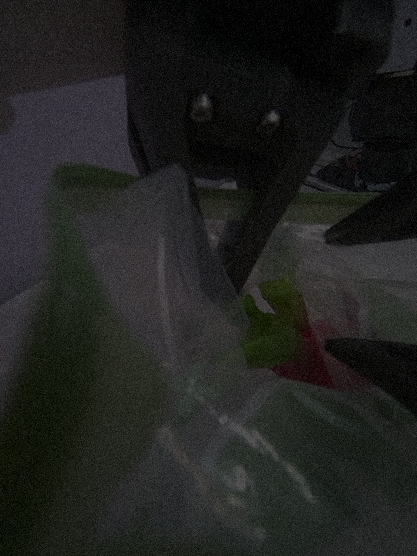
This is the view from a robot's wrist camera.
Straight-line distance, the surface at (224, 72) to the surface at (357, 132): 33 cm.
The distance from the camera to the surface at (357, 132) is 31 cm.
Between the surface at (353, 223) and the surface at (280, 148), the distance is 4 cm.
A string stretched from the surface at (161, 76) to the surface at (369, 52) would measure 5 cm.
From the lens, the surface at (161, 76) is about 7 cm away.
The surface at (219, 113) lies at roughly 8 cm from the camera.
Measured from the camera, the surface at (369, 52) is 7 cm away.
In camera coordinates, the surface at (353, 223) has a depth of 8 cm.
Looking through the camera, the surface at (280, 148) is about 9 cm away.
